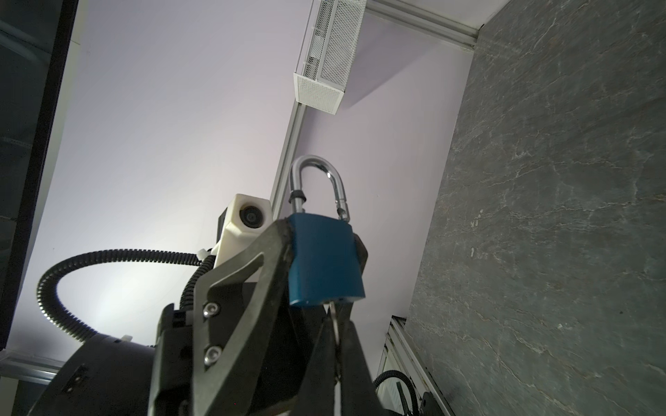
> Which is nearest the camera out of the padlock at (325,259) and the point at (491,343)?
padlock at (325,259)
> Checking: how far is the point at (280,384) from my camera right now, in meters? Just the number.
0.117
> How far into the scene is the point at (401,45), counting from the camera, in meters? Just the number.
0.614
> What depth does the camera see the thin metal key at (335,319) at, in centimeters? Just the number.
9.2
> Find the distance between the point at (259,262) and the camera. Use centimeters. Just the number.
10.9
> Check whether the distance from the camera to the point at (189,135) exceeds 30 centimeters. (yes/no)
yes
